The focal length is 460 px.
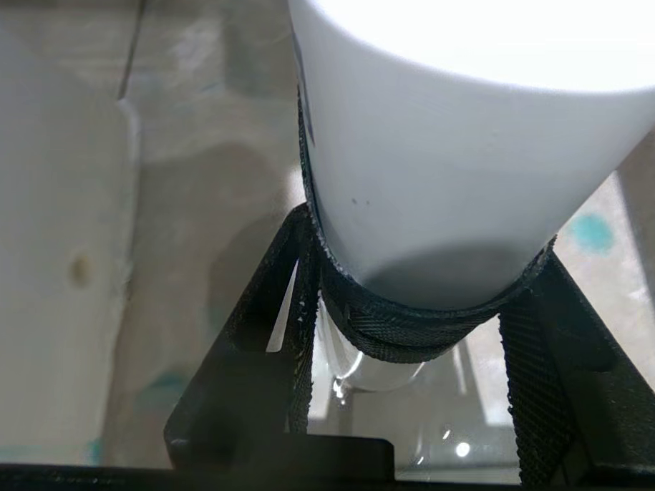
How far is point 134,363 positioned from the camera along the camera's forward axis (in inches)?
10.09

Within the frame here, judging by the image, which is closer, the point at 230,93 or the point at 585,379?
the point at 585,379

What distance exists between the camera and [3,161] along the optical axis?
0.201 meters

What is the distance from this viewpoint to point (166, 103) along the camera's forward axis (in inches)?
12.39

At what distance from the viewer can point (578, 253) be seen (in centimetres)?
25.5

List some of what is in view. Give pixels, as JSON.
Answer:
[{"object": "cleaner bottle", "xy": [477, 152]}]

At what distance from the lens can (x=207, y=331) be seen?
264 millimetres

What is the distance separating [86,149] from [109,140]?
0.085 feet

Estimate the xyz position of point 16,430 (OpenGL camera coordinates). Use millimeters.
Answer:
(-125, -75, -192)

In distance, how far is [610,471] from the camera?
0.060 meters

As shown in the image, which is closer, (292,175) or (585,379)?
(585,379)

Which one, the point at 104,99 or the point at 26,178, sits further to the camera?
the point at 104,99

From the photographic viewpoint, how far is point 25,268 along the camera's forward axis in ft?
0.678

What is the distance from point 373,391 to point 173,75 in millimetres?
247

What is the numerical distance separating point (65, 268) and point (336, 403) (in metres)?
0.150

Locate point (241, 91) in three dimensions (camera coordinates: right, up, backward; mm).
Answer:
(-58, 105, -315)

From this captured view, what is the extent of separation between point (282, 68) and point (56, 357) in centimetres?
22.3

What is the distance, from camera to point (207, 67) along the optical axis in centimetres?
32.2
